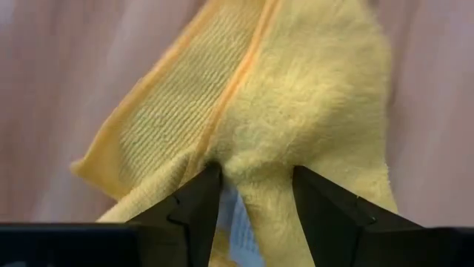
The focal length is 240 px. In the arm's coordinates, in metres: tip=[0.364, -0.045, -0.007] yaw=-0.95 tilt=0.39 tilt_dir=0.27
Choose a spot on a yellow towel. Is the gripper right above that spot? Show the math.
Yellow towel: pixel (255, 167)
Where the gripper would land: (261, 177)
Gap right in the image ≈ -0.004 m
Gap up in the image ≈ 0.005 m
Image right, in the arm's axes = (cos(yaw), sin(yaw)) = (cos(-0.95), sin(-0.95)) = (0.582, -0.813)
Image up, in the arm's axes = (-sin(yaw), cos(yaw)) = (0.813, 0.582)
Move = gap right × image right + gap up × image up = -0.004 × (0.582, -0.813) + 0.005 × (0.813, 0.582) = (0.002, 0.006) m
Target = tip + move = (0.364, -0.045) + (0.002, 0.006) = (0.366, -0.039) m
Length of the move = √(0.002² + 0.006²) = 0.006 m
Lined up (within 0.02 m)? 0.006 < 0.02, so yes
